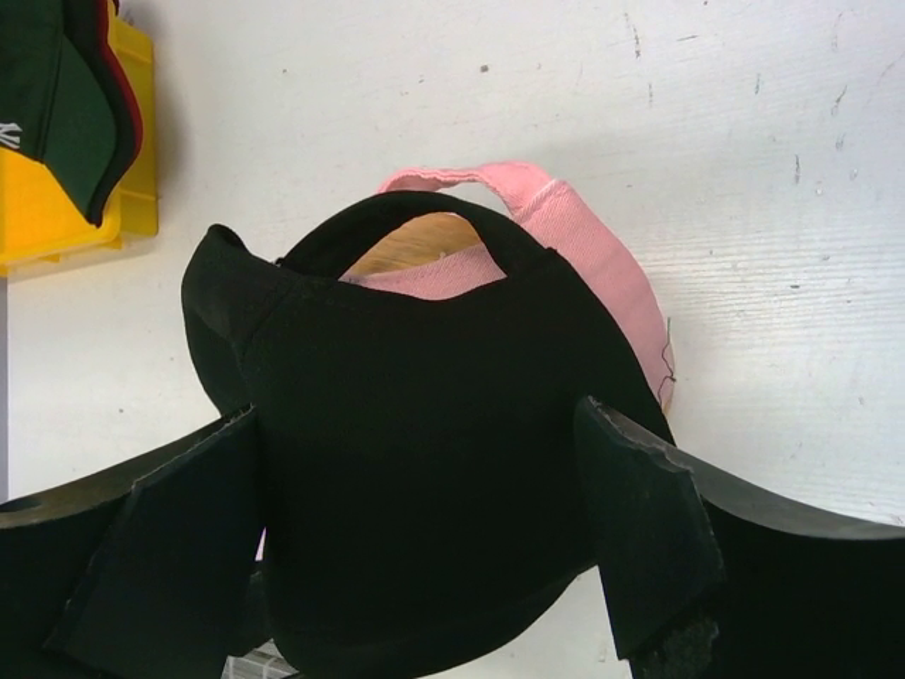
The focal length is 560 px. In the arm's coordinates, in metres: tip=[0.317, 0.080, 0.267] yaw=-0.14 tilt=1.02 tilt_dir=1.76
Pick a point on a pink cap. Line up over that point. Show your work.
Pink cap: pixel (547, 208)
Where the gripper would land: (429, 409)
Gap right in the image ≈ 0.015 m
Gap up in the image ≈ 0.069 m
Image right, in the arm's axes = (cos(yaw), sin(yaw)) = (cos(-0.14), sin(-0.14)) = (0.990, -0.140)
Image up, in the arm's axes = (-sin(yaw), cos(yaw)) = (0.140, 0.990)
Move = gap right * image right + gap up * image up = 0.015 * (0.990, -0.140) + 0.069 * (0.140, 0.990) = (0.025, 0.066) m
Target = tip + move = (0.317, 0.080) + (0.025, 0.066) = (0.342, 0.146) m
Distance to move = sqrt(0.025^2 + 0.066^2) = 0.071 m
Lined up to begin with (within 0.02 m)? 0.071 >= 0.02, so no
